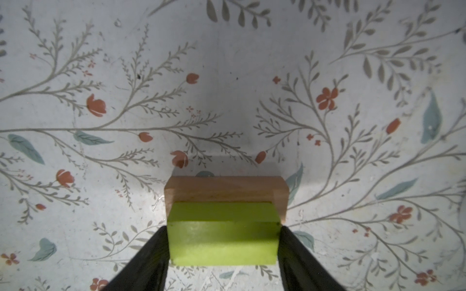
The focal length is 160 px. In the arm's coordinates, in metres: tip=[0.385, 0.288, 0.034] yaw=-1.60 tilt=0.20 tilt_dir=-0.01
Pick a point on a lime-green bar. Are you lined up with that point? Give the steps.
Lime-green bar: pixel (221, 242)
Where the gripper would land: (222, 235)
Gap right in the picture ≈ 0.000 m
Gap up in the picture ≈ 0.002 m
Picture right, in the arm's axes = (cos(yaw), sin(yaw)) = (cos(-1.60), sin(-1.60)) = (-0.029, -1.000)
Picture up, in the arm's axes = (-sin(yaw), cos(yaw)) = (1.000, -0.029)
Move = gap right × picture right + gap up × picture up = 0.000 × (-0.029, -1.000) + 0.002 × (1.000, -0.029) = (0.002, 0.000) m
New position = tip + move = (0.385, 0.288) + (0.002, 0.000) = (0.387, 0.288) m
Length of the move = √(0.002² + 0.000²) = 0.002 m
Lined up (within 0.02 m)? 0.002 < 0.02, so yes
